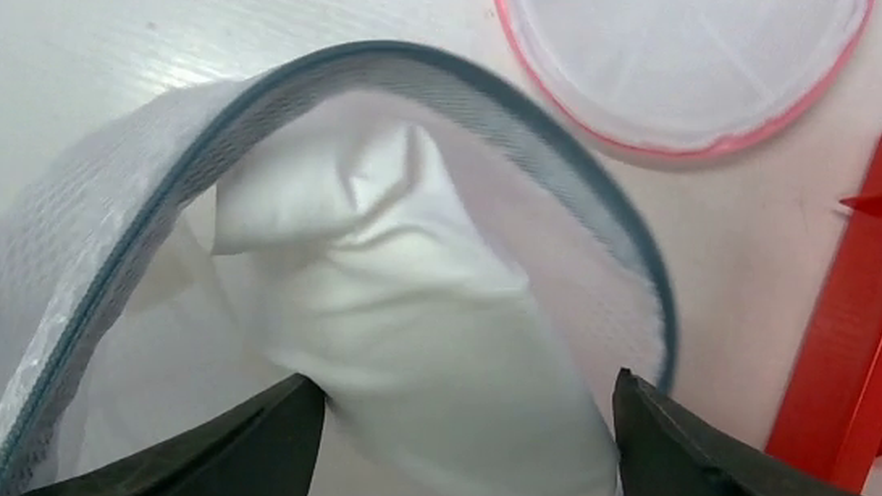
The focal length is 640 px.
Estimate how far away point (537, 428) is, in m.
0.139
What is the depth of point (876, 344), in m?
0.215
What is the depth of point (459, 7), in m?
0.276
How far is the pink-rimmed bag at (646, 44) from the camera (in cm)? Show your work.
Physical span ≈ 14.4 cm
Opposite edges: (511, 44), (855, 44)
Span in the image = 855 - 511 = 344 px
Distance = focal length * physical span / span in the image = 640 * 14.4 / 344 = 26.8 cm
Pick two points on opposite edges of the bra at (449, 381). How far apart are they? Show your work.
Physical span ≈ 5.4 cm
Opposite edges: (359, 443), (547, 316)
Span in the image = sqrt((547 - 359)^2 + (443 - 316)^2) = 227 px
